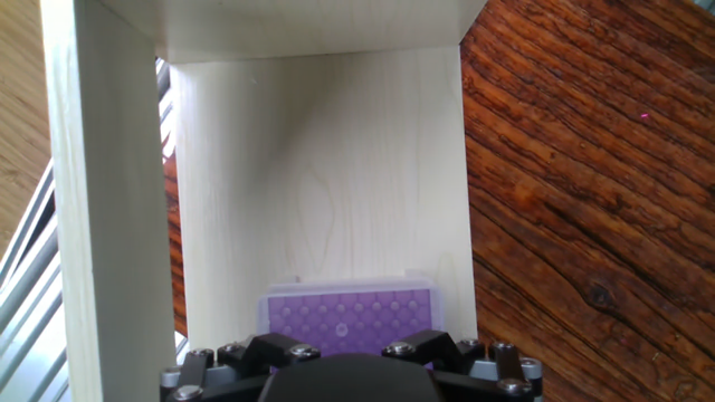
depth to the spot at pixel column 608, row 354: 55.3 centimeters
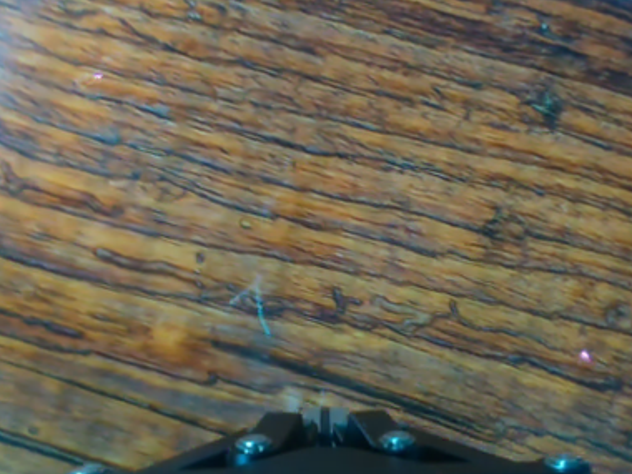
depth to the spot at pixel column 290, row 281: 45.3 centimeters
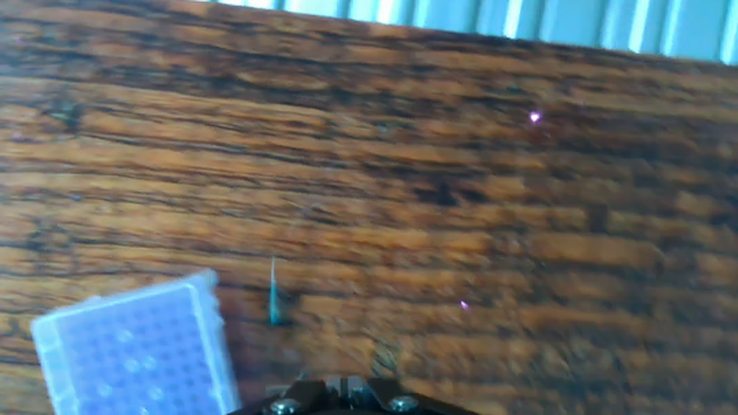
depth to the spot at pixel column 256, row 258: 38.7 centimeters
